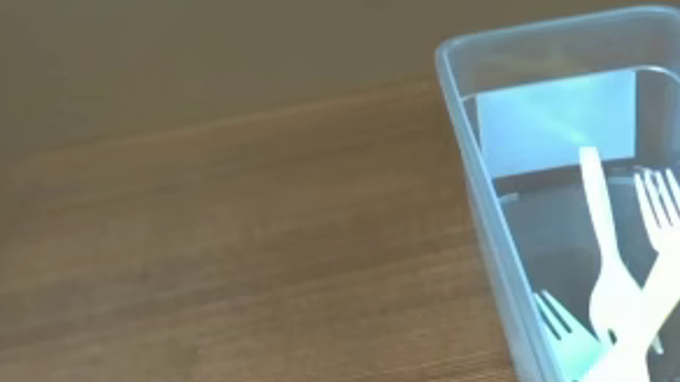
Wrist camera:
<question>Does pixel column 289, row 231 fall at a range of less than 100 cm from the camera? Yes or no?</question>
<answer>Yes.</answer>
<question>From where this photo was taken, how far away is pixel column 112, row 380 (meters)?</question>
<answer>0.373 m.</answer>
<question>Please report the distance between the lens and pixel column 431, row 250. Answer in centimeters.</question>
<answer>41.4 cm.</answer>
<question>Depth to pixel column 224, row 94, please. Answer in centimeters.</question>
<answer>61.3 cm.</answer>
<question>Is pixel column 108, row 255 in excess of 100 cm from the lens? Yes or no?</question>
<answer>No.</answer>
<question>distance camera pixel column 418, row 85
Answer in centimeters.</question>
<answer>60.5 cm.</answer>
